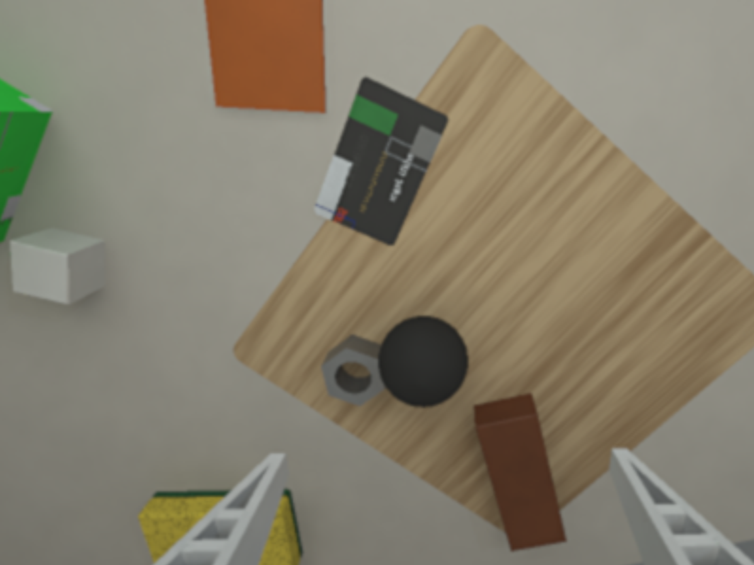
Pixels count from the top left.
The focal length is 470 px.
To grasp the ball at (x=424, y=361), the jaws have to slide left.
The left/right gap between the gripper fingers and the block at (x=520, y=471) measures 0.052 m to the right.
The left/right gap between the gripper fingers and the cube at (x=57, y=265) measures 0.225 m to the left.
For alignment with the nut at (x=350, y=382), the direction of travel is left.
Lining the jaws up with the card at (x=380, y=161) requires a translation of 0.039 m to the left and 0.045 m up.
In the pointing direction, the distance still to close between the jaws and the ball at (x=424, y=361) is 0.141 m.
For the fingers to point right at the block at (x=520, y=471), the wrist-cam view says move down.
